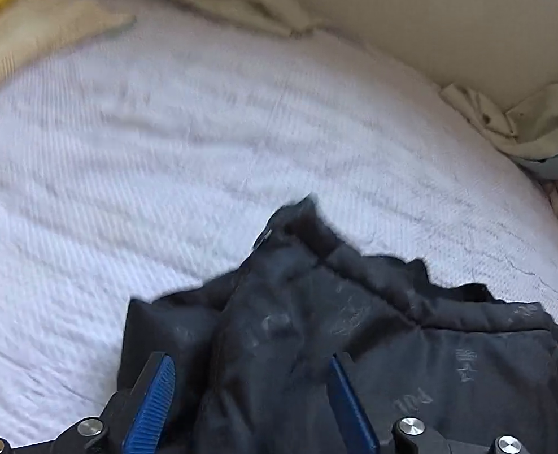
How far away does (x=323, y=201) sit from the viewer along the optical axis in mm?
350

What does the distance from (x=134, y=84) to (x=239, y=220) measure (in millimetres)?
226

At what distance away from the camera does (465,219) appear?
433 millimetres

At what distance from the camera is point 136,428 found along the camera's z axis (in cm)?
6.9

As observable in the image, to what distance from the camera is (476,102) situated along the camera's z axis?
0.731m

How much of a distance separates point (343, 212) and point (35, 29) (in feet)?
1.565

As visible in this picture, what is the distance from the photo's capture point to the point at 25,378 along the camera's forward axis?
5.98 inches

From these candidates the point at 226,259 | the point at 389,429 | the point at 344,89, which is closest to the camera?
the point at 389,429

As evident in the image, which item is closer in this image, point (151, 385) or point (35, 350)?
point (151, 385)

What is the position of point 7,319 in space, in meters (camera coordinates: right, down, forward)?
(-0.175, 0.055, 0.168)

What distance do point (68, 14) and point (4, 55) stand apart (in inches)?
5.61

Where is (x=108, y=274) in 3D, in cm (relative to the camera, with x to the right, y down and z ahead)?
(-11.9, 3.1, 22.0)

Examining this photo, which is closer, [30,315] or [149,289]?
[30,315]

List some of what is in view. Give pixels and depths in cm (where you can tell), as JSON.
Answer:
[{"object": "dark garment", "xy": [285, 416]}, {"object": "white bed", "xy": [88, 205], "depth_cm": 25.0}]

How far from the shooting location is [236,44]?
50.0 cm

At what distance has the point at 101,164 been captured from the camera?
0.280m

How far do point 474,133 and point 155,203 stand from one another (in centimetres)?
71.0

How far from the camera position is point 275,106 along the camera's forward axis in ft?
1.374
